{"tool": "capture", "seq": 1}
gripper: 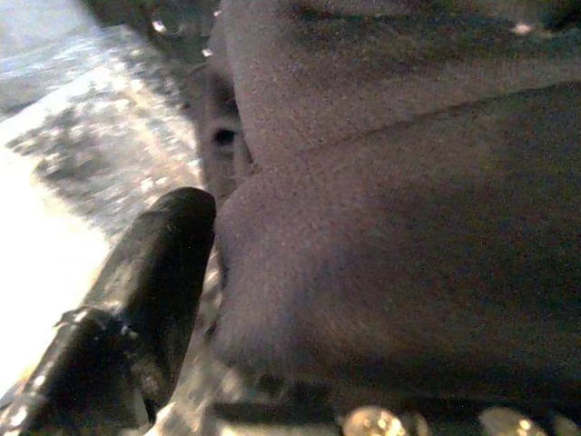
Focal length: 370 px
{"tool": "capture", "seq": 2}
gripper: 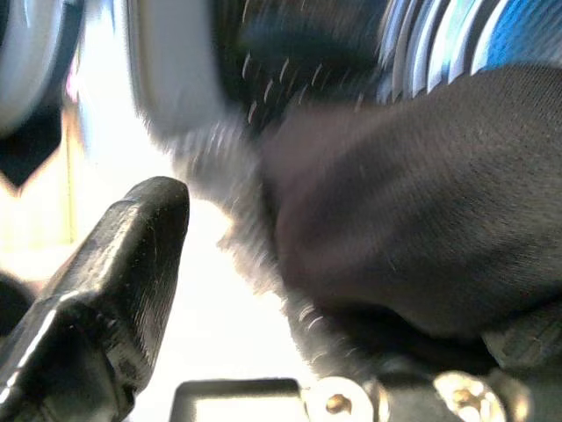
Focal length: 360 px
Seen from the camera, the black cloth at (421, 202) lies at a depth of 7.2 centimetres.
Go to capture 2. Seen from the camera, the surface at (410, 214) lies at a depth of 7.4 centimetres.
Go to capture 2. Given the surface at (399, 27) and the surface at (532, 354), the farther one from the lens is the surface at (399, 27).
